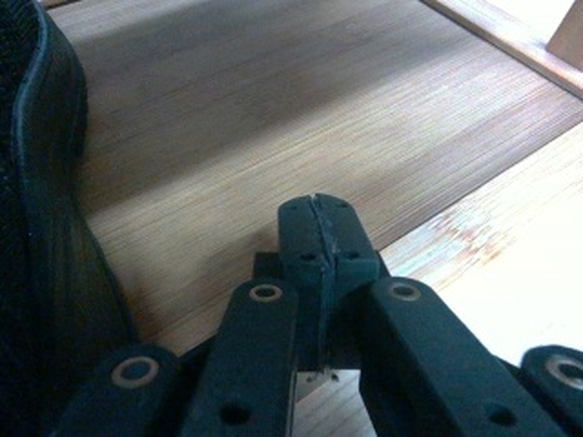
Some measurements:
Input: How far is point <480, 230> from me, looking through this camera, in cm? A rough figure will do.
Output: 12 cm
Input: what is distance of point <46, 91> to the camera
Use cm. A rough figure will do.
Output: 10 cm
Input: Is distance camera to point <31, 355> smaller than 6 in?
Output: yes
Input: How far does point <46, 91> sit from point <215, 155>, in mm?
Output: 56 mm
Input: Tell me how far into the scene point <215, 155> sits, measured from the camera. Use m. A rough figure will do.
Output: 0.14 m
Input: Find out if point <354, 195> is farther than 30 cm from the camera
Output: no
